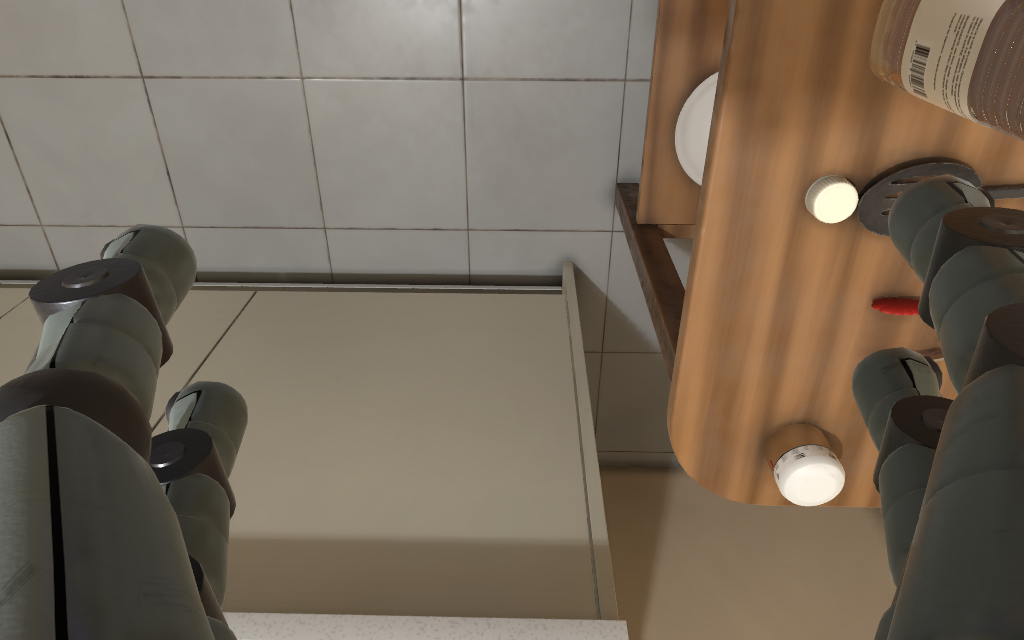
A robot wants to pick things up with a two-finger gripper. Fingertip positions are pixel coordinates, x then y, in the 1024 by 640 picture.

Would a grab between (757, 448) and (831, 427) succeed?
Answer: No

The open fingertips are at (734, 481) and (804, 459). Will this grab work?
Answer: No

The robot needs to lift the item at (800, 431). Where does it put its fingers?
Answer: [[763, 478], [844, 447]]

